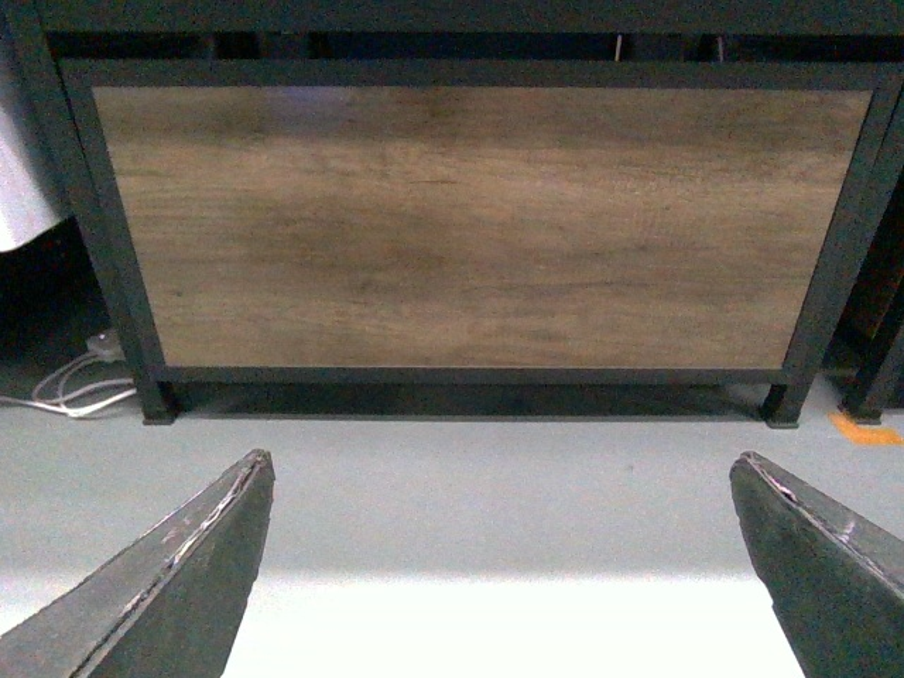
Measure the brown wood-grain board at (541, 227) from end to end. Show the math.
Actual size ~ 91.1 cm
Edges: (129, 225), (826, 229)
Size in the image = sqrt((826 - 129)**2 + (229 - 225)**2) = 697 px
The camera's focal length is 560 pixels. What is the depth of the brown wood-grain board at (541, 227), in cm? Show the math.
Depth = focal length * actual size / size in the image = 560 * 91.1 / 697 = 73.2 cm
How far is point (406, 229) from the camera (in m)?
0.726
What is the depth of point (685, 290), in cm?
77.3
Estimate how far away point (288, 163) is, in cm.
68.1
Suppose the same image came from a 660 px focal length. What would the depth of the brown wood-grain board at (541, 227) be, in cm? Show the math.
Depth = focal length * actual size / size in the image = 660 * 91.1 / 697 = 86.3 cm
